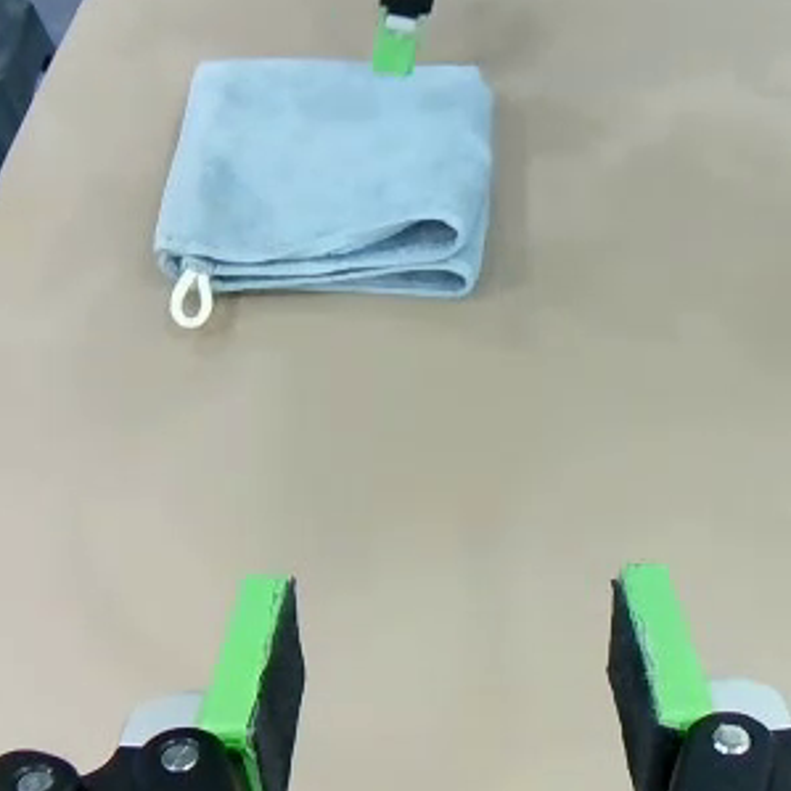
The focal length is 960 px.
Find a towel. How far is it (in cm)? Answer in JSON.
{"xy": [318, 173], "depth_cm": 55.3}
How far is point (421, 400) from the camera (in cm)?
47.4
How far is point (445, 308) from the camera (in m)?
0.505
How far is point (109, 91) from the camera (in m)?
0.597
